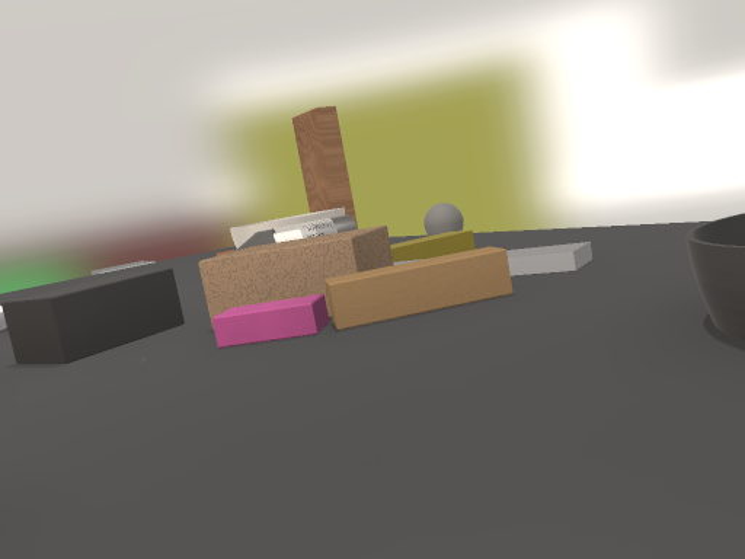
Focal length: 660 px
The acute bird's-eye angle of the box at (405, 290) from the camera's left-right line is 9°.
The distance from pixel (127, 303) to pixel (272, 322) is 13cm.
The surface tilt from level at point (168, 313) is 90°.
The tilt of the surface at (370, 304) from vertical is 0°.
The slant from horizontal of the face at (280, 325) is 90°.
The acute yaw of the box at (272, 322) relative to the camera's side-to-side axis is 10°.
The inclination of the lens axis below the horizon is 8°.
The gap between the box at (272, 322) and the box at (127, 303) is 9cm.
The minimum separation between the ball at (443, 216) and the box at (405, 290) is 29cm.
